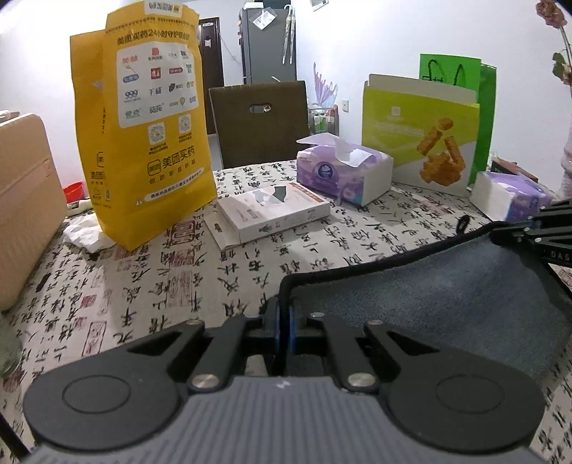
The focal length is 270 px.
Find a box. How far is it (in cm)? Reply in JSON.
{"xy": [243, 218], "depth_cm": 32.6}
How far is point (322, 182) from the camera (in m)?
0.41
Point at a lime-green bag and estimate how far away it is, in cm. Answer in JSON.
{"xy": [461, 71], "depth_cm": 36.6}
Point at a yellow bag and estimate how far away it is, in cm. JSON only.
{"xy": [146, 165], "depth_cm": 27.7}
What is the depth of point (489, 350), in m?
0.15
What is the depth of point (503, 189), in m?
0.30
